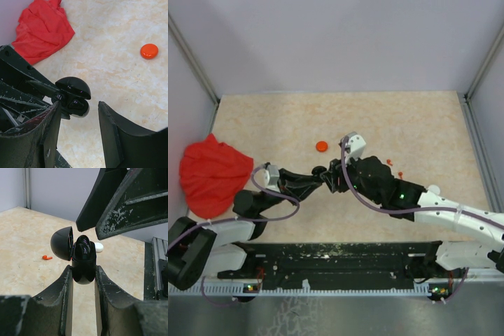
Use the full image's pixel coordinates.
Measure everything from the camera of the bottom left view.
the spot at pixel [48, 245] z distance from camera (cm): 56.9
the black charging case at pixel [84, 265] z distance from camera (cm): 12.4
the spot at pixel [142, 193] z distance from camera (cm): 12.8
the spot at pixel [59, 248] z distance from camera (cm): 11.9
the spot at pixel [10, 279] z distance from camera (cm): 40.6
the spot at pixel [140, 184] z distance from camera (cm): 12.4
